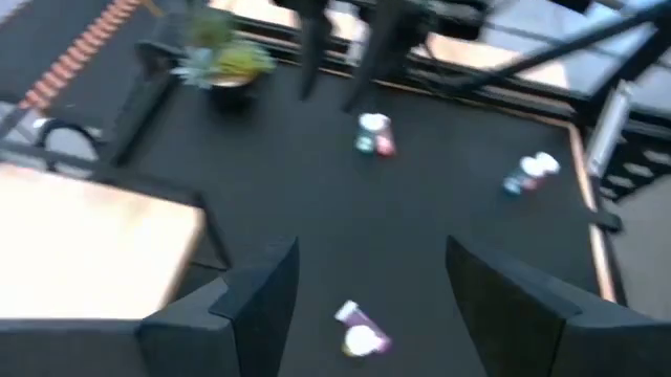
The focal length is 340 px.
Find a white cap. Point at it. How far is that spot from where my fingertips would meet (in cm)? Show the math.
Where the fingertips would meet: pixel (369, 251), depth: about 11.0 cm
White cap: pixel (362, 339), depth: about 34.4 cm
Forward = object depth - fingertip depth = 34.4 - 11.0 = 23.4 cm
Right of the fingertips: about 1.4 cm
Down from the fingertips: about 13.1 cm
Straight-line distance = sqrt(forward^2 + right^2 + down^2) = sqrt(23.4^2 + 1.4^2 + 13.1^2) = 26.9 cm
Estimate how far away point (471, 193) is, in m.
0.527
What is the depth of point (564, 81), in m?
0.661
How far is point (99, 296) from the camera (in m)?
0.261
